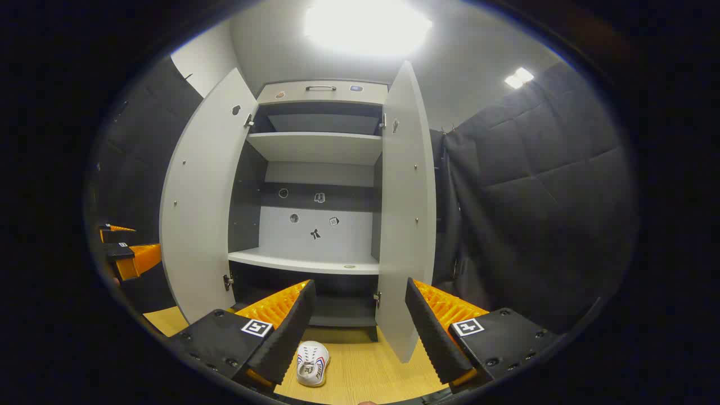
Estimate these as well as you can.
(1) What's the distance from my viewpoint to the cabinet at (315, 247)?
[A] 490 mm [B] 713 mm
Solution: B
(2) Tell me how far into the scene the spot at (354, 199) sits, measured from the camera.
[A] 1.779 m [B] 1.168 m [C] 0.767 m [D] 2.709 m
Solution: C
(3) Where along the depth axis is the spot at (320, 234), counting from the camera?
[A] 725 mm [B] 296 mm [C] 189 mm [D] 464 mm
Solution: A
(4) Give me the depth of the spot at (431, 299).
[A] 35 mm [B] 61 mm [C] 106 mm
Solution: C
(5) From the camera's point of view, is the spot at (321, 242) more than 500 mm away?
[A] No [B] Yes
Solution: B
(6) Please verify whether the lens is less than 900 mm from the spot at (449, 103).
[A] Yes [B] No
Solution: B
